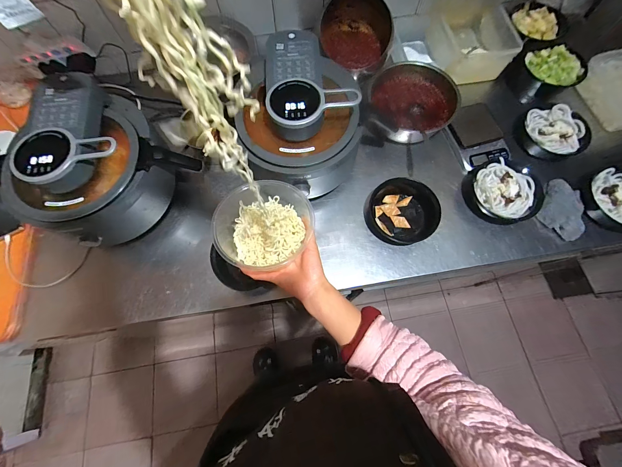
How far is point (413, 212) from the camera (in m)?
0.661
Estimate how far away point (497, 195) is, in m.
0.665
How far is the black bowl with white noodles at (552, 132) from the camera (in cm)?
75.8
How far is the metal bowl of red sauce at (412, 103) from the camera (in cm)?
75.8
